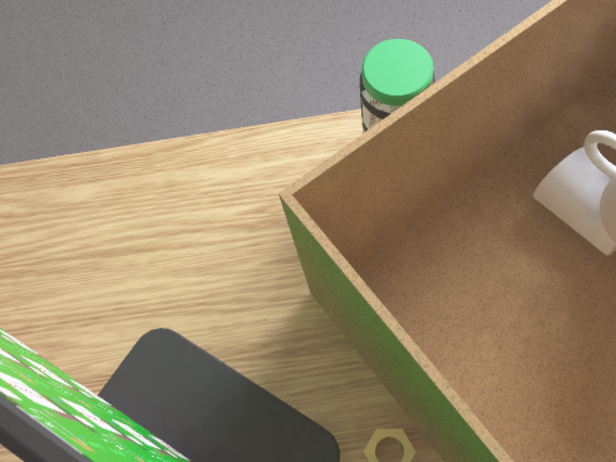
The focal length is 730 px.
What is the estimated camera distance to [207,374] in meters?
0.67

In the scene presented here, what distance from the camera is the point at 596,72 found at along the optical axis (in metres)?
0.71

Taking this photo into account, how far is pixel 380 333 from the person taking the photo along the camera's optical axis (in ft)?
1.61

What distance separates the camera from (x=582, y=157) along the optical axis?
65.1cm

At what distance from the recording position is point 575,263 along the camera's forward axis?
679mm

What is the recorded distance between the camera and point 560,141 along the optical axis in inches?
28.74

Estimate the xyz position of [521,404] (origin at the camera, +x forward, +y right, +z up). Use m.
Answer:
(0.634, 0.188, -0.154)

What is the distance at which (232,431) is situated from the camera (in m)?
0.65

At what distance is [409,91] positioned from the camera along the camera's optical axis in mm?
598

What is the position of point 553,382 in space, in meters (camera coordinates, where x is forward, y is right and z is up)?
(0.639, 0.219, -0.135)

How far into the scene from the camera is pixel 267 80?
1.76 meters
